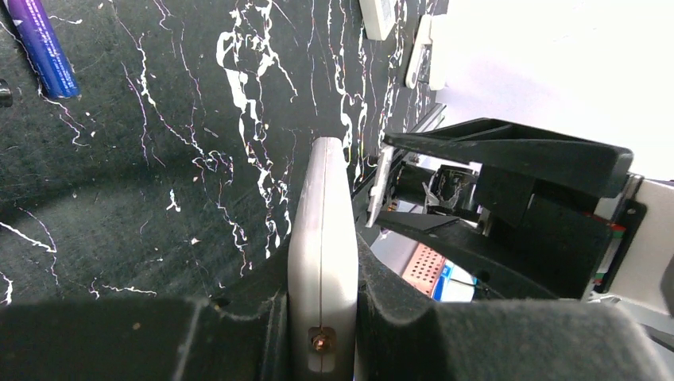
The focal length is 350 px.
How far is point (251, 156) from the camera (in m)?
0.256
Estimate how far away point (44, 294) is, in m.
0.155
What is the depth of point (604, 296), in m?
0.176
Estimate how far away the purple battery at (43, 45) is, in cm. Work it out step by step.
True span ≈ 1.1 cm
Opposite edges: (28, 53), (57, 40)
Span in the image = √((57 - 28)² + (53 - 40)²) = 32 px
Distance = focal length · true span / span in the image = 350 · 1.1 / 32 = 12.0 cm
